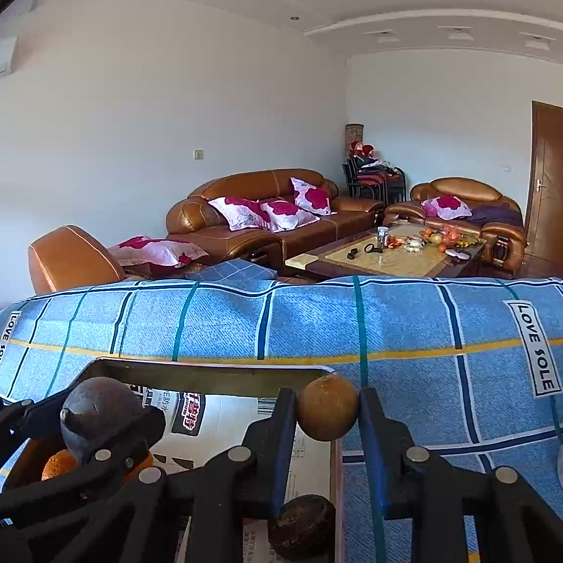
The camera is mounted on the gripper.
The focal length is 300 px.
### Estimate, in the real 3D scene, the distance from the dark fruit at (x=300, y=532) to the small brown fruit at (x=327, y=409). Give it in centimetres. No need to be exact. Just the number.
6

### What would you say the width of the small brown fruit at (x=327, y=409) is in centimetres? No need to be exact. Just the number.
3

